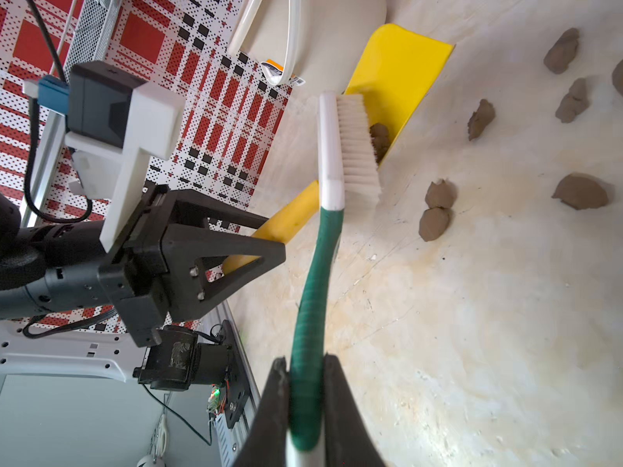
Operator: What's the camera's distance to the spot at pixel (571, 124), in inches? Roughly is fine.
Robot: I'd estimate 7 in.
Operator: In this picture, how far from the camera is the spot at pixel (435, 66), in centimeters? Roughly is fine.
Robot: The spot at pixel (435, 66) sits about 15 cm away.
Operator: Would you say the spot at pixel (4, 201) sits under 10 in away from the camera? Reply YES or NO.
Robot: YES
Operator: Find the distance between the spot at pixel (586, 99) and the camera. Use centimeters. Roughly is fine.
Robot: Depth: 17 cm.
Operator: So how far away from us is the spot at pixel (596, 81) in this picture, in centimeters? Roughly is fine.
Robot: 17 cm, roughly.
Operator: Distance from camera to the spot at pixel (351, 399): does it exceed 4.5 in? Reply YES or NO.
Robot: NO
